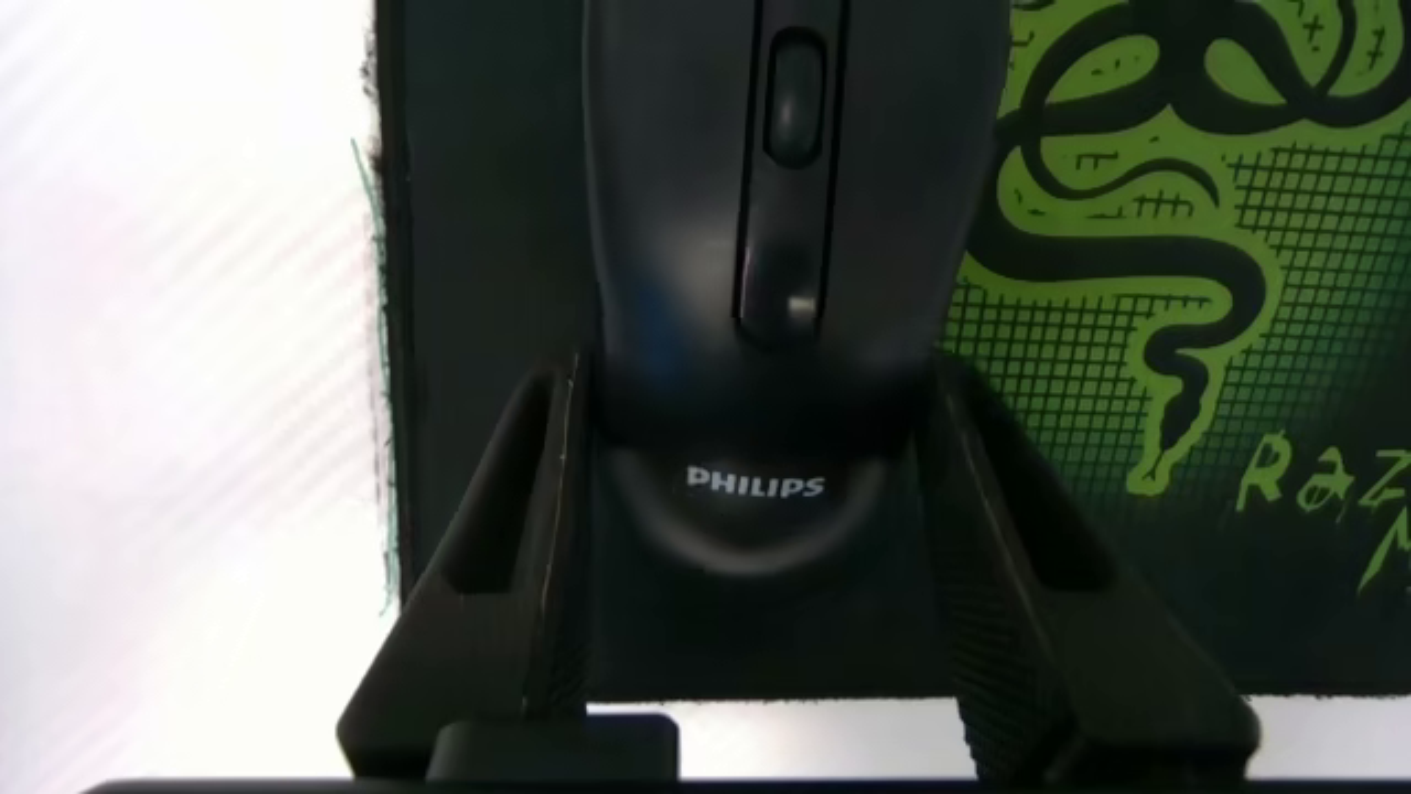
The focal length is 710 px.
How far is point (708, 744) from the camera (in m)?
0.168
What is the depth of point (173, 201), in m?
0.123
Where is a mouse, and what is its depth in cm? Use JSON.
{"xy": [790, 113], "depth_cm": 8.4}
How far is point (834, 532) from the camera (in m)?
0.118
